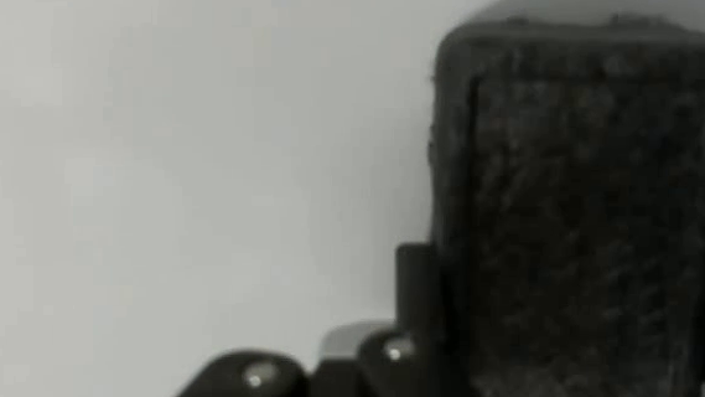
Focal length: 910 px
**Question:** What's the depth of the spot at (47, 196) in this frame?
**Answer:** Roughly 203 mm from the viewpoint.

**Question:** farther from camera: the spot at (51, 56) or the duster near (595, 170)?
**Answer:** The spot at (51, 56) is more distant.

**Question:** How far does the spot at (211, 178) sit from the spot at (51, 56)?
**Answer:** Roughly 41 mm in a straight line.

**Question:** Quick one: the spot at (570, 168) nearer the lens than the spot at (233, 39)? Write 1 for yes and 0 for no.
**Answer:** 1

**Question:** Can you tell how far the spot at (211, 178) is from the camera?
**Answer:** About 201 mm from the camera.

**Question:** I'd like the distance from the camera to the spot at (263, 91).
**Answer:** About 193 mm from the camera.

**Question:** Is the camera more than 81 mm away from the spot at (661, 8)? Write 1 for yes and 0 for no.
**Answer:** 1

